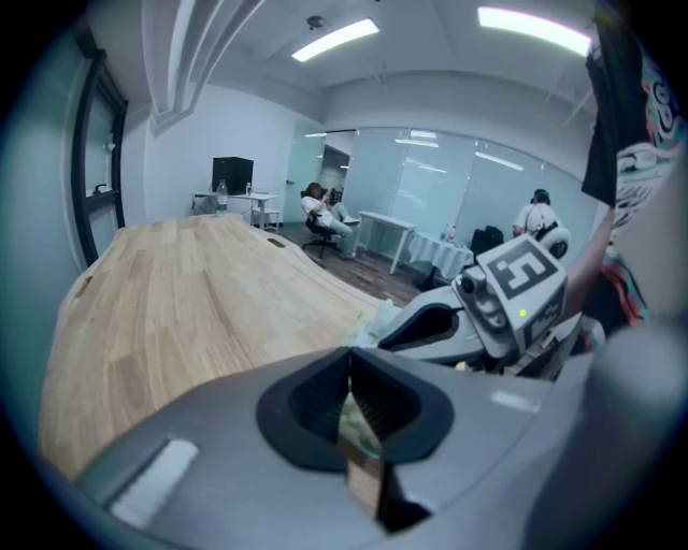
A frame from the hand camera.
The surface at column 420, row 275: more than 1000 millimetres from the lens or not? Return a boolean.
true
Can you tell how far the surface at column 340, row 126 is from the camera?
About 290.8 centimetres from the camera.
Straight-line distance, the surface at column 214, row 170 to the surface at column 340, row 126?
Best guess: 281.3 centimetres.
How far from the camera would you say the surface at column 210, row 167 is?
Its depth is about 185.8 centimetres.
